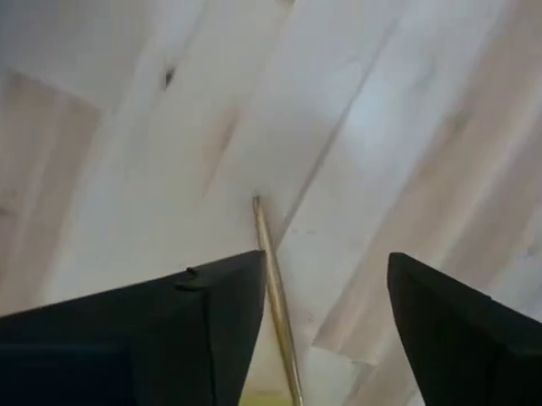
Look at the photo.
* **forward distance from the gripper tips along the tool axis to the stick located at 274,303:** 6.6 centimeters.
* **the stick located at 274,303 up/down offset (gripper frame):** Down by 6.1 centimeters.
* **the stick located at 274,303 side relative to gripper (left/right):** Left.
